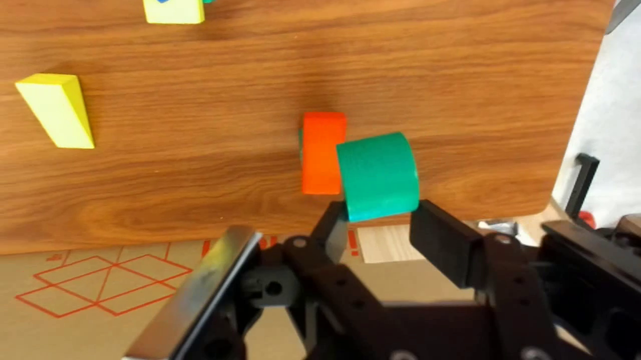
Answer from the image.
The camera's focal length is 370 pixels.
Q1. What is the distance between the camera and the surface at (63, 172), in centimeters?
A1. 32.1 centimeters

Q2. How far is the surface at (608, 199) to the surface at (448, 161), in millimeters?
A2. 1373 millimeters

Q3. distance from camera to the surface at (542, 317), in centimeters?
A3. 7.8 centimeters

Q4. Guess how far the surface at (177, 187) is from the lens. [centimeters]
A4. 33.4 centimeters

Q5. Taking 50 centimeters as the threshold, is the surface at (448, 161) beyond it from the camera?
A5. no

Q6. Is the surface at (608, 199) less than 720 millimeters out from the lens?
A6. no

